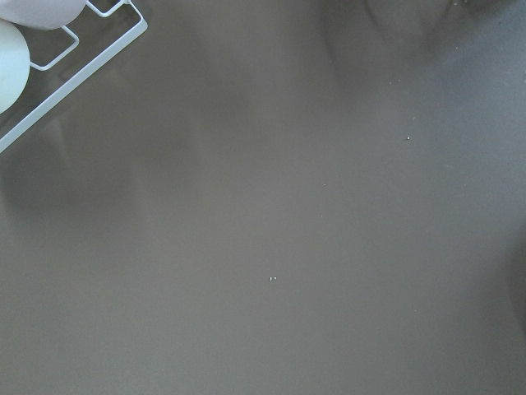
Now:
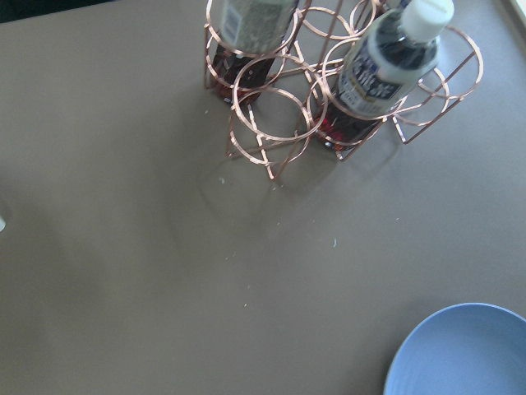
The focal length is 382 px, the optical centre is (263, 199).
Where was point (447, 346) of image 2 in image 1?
out of view
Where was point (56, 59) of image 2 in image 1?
out of view
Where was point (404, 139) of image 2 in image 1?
out of view
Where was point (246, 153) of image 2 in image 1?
out of view
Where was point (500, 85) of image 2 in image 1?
out of view
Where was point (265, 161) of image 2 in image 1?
out of view
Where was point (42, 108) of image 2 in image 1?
out of view
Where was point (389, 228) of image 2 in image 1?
out of view
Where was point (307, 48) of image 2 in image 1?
out of view
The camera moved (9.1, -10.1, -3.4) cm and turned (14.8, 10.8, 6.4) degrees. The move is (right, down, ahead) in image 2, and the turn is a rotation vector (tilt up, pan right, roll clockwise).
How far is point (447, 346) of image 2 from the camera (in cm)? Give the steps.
Same point in image 1: out of view, so can't triangulate
Depth by eye ≈ 42.7 cm
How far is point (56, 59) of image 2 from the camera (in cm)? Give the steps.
Same point in image 1: out of view, so can't triangulate
Depth by eye ≈ 45.7 cm
